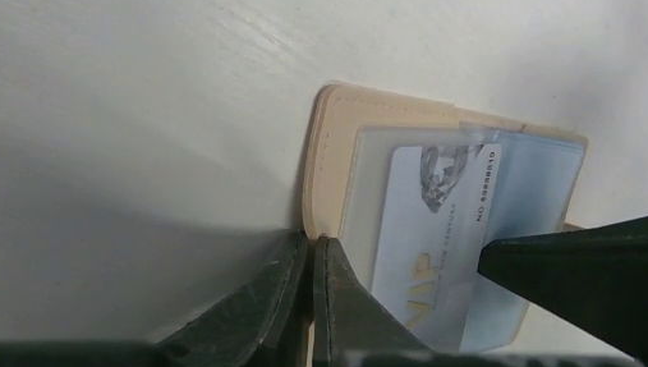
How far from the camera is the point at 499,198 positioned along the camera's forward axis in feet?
0.681

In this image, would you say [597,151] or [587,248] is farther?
[597,151]

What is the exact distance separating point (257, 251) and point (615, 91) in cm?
19.5

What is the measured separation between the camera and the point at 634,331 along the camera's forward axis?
0.205 meters

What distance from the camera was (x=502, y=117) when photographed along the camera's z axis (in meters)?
0.197

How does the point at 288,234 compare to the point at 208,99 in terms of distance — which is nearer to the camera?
the point at 208,99

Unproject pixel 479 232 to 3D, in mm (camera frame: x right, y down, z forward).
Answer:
(58, 18, 205)

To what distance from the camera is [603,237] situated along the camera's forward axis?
7.62 inches

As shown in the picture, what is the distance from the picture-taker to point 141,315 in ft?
0.422

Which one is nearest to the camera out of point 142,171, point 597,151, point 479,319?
point 142,171

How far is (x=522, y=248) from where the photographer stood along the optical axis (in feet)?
0.660

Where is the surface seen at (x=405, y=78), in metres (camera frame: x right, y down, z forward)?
(0.023, -0.030, 0.158)

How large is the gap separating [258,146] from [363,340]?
0.065 meters

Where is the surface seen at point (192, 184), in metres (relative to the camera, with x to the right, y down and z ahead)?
(-0.030, 0.000, 0.125)

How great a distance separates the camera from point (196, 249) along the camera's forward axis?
0.434ft

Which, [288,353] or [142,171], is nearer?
[288,353]

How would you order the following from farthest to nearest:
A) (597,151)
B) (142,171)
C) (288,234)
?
(597,151)
(288,234)
(142,171)

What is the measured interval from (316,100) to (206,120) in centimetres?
3.1

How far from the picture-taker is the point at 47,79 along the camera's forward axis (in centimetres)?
9.8

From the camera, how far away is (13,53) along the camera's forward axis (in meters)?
0.093

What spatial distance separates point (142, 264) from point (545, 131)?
0.542ft

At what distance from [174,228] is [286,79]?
0.141 ft
